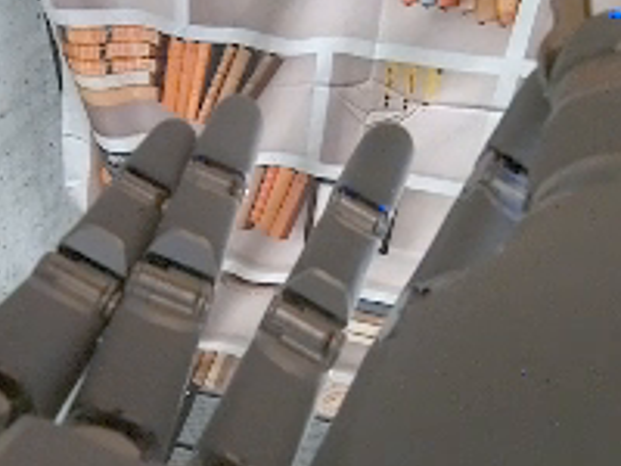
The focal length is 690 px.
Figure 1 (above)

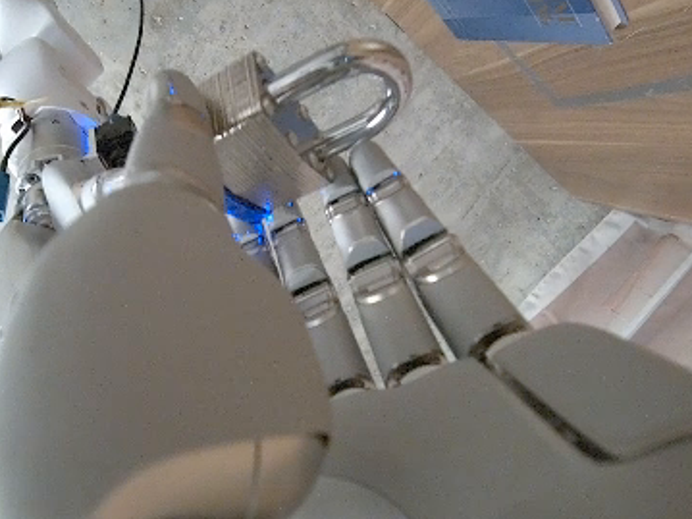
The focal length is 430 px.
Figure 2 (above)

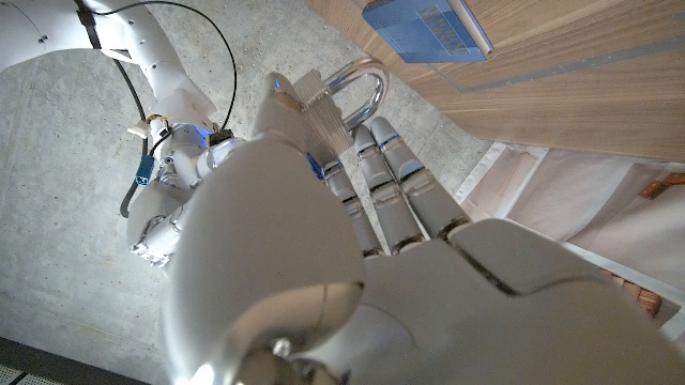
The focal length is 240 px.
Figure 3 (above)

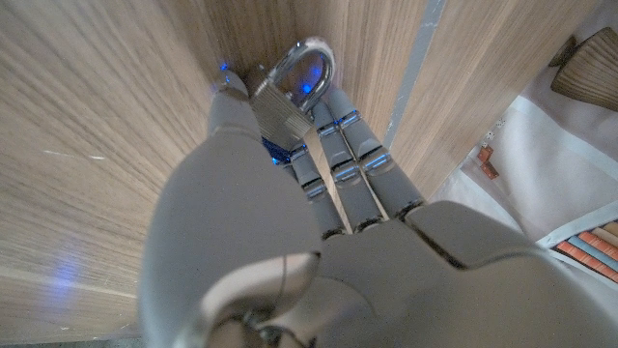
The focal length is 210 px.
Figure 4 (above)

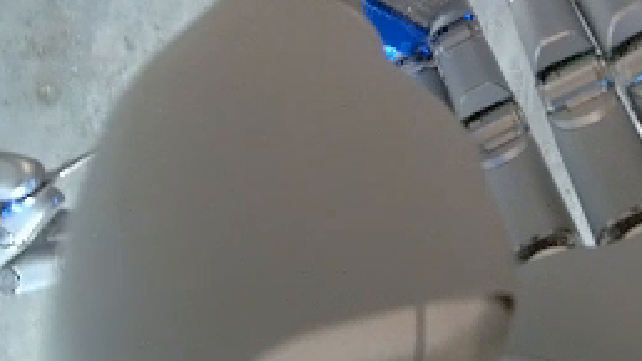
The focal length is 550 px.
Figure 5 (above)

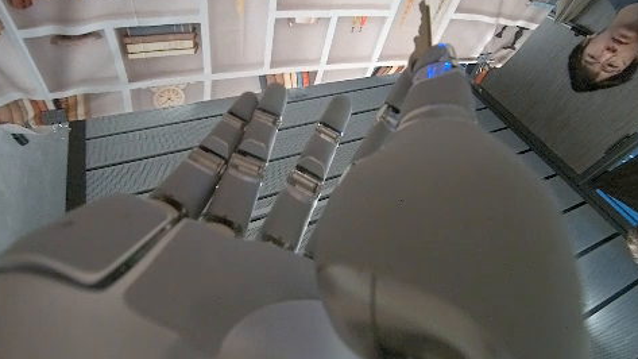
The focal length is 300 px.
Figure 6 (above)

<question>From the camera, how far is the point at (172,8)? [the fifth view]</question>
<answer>approximately 84.6 centimeters</answer>
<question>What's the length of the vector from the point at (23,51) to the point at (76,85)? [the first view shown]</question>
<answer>approximately 22.5 centimeters</answer>
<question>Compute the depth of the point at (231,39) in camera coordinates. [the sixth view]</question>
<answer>approximately 71.5 centimeters</answer>
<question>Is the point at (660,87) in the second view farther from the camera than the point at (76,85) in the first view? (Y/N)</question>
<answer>N</answer>
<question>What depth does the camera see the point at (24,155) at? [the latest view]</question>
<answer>approximately 98.8 centimeters</answer>
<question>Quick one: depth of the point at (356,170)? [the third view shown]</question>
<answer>approximately 89.8 centimeters</answer>
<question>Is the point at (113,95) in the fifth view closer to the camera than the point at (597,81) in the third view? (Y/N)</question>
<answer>N</answer>
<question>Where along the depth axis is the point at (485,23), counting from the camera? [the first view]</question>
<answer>approximately 73.4 centimeters</answer>
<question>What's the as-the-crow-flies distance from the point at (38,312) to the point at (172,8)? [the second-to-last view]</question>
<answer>approximately 43.6 centimeters</answer>
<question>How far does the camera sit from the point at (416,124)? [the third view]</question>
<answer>approximately 87.4 centimeters</answer>
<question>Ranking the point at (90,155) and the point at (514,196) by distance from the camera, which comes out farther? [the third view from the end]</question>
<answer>the point at (514,196)</answer>
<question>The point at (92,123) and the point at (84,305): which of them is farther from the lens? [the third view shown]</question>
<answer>the point at (84,305)</answer>
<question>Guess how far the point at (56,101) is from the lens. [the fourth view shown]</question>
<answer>approximately 9.5 centimeters</answer>
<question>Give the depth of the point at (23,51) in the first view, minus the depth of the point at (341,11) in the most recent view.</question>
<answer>21.4 centimeters</answer>
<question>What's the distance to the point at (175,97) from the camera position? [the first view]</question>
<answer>approximately 86.6 centimeters</answer>
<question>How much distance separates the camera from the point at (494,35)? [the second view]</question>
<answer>approximately 57.8 centimeters</answer>
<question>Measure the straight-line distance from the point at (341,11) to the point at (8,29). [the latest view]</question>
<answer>approximately 72.0 centimeters</answer>
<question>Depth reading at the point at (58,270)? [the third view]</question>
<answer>approximately 91.1 centimeters</answer>
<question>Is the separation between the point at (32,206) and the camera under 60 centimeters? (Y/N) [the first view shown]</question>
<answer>N</answer>
